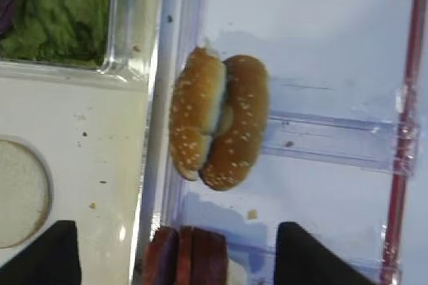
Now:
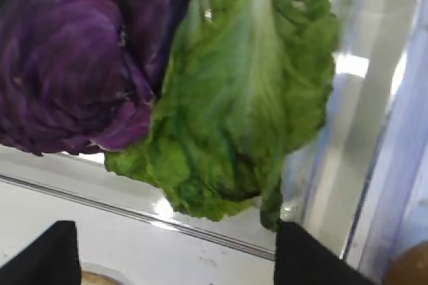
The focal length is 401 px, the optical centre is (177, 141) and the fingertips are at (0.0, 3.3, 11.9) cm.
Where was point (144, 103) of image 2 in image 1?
out of view
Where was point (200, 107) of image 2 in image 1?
out of view
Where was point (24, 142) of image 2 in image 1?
out of view
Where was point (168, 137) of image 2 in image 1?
[29, 14]
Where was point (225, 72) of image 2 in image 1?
out of view
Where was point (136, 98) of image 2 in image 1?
out of view
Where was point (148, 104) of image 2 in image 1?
out of view
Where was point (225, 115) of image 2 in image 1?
out of view
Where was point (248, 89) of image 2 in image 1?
out of view
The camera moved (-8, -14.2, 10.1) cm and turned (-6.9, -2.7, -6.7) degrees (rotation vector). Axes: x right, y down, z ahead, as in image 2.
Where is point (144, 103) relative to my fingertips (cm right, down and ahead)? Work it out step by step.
In image 1: out of view, so can't triangulate
Depth ~ 20.0 cm
Right of the camera = (x - centre x) * depth / focal length = (144 - 177) * 20.0 / 401 = -1.6 cm
Down from the camera = (y - centre y) * depth / focal length = (103 - 141) * 20.0 / 401 = -1.9 cm
Offset = (right, down, depth) - fingertips = (-1.6, -1.9, 20.0) - (0.0, 3.3, 11.9) = (-1.6, -5.2, 8.1) cm
Between the fingers? no
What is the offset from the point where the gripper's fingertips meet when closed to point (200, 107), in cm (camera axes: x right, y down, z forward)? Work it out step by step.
In image 1: out of view, so can't triangulate
Depth ~ 19.6 cm
Right of the camera = (x - centre x) * depth / focal length = (200 - 177) * 19.6 / 401 = 1.1 cm
Down from the camera = (y - centre y) * depth / focal length = (107 - 141) * 19.6 / 401 = -1.7 cm
Offset = (right, down, depth) - fingertips = (1.1, -1.7, 19.6) - (0.0, 3.3, 11.9) = (1.1, -5.0, 7.7) cm
Between the fingers? no
